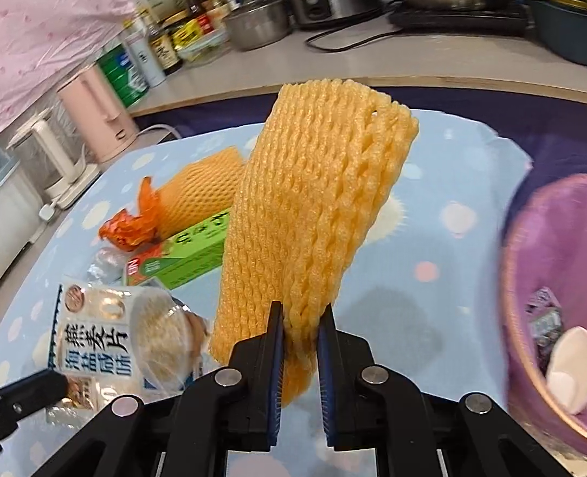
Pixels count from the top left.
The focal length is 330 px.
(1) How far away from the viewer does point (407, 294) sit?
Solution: 9.7in
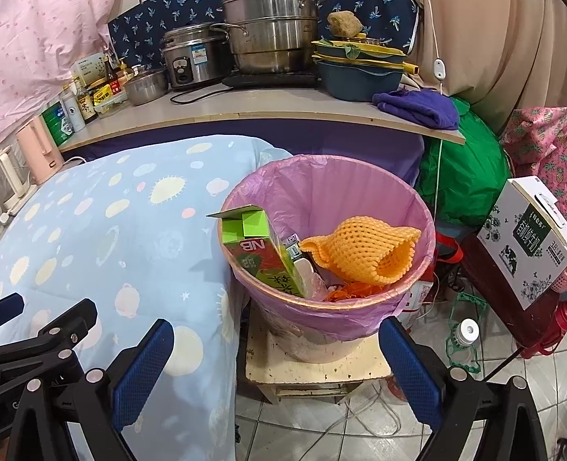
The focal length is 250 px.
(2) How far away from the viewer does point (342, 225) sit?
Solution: 10.1in
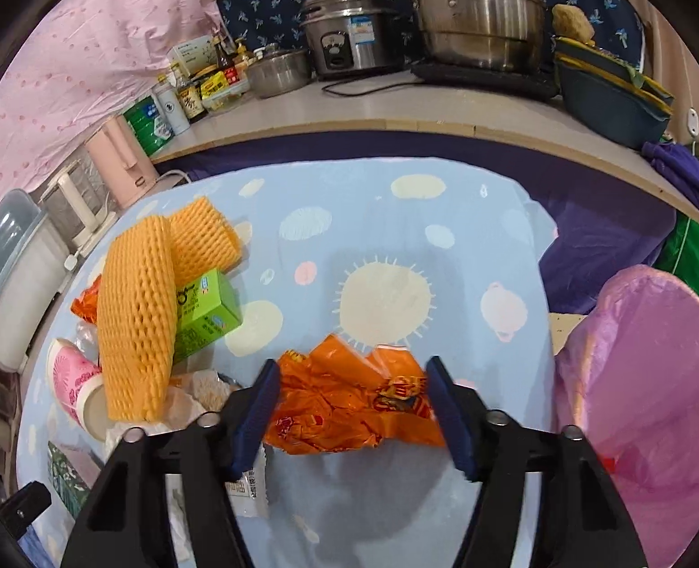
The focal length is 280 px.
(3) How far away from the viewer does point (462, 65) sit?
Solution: 14.6in
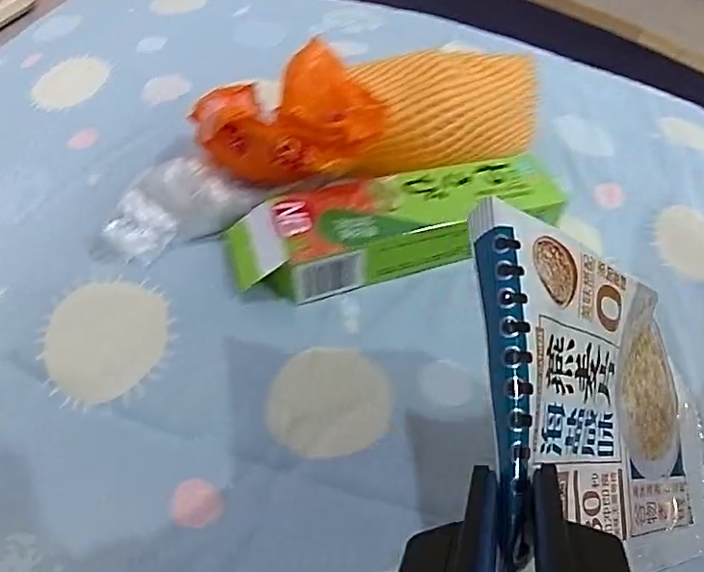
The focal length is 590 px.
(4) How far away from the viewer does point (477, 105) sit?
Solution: 11.9in
